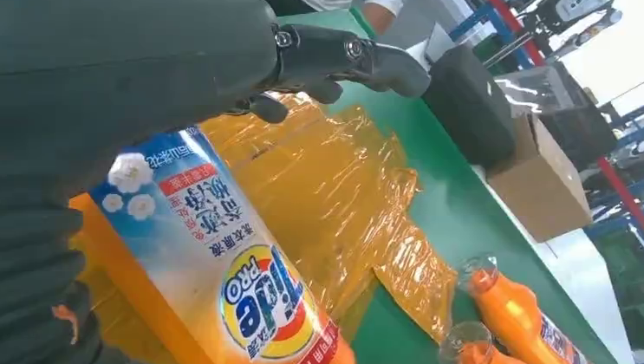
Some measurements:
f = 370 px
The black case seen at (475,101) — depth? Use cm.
Roughly 68.5 centimetres from the viewpoint.

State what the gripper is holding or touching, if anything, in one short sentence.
The gripper appears to be holding an orange Tide detergent bottle.

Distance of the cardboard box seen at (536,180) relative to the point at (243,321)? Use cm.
The distance is about 72.9 centimetres.

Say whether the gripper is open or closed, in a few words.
Partly closed, around a bottle

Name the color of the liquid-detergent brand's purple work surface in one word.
Green

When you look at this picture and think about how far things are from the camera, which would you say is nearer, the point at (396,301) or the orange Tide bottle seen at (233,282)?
Should be the orange Tide bottle seen at (233,282).

